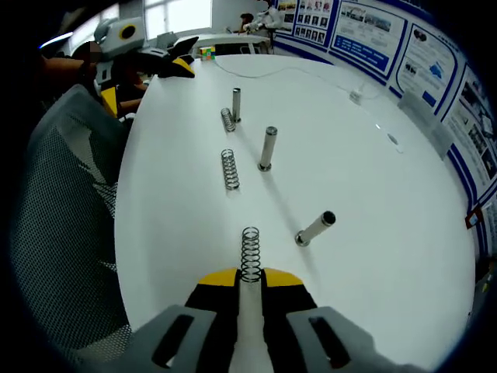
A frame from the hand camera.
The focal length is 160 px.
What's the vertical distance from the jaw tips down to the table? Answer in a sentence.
The fingertips are 0.7 in off the table.
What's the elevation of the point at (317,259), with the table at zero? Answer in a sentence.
Measured up from the table, the point at (317,259) is at 0.0 in.
